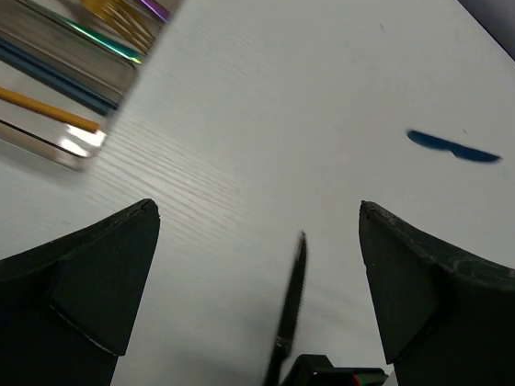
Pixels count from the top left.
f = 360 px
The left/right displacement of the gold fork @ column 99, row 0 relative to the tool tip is 143 mm to the left.
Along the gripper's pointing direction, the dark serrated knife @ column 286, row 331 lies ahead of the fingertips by 17 mm.
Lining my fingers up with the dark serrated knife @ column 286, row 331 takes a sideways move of 21 mm to the right.
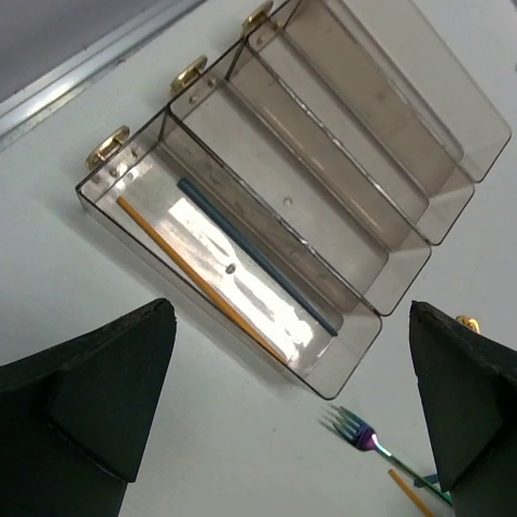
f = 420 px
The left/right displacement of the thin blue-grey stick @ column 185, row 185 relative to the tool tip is 91 mm to the left.
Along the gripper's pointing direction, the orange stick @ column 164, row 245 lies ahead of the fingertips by 134 mm.
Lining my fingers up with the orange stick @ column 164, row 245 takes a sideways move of 105 mm to the left.
